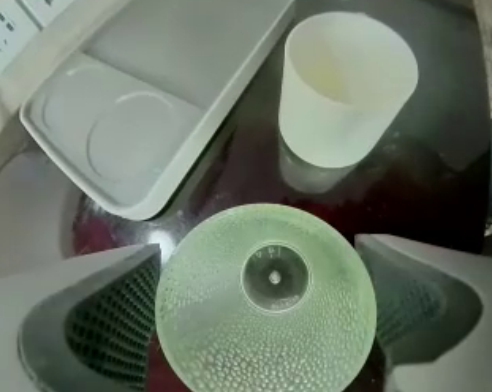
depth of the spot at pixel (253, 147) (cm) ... 20.4
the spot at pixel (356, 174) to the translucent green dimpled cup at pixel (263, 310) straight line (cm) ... 14.4
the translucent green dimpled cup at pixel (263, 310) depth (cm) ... 8.6
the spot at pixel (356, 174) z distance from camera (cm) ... 18.8
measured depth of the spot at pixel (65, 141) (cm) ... 20.3
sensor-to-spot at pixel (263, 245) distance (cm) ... 8.8
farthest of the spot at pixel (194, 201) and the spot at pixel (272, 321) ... spot at pixel (194, 201)
